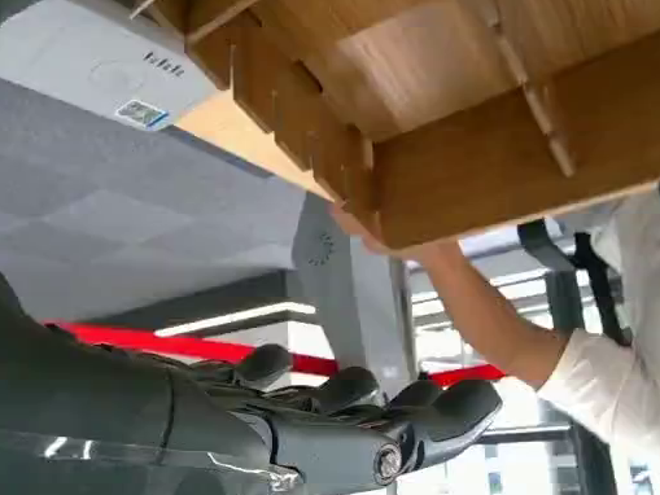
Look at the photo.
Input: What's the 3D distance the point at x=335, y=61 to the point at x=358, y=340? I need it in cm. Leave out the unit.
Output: 119.8
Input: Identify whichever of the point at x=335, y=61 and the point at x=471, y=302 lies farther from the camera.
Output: point at x=471, y=302
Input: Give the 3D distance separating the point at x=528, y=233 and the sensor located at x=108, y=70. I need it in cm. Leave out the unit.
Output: 88.5
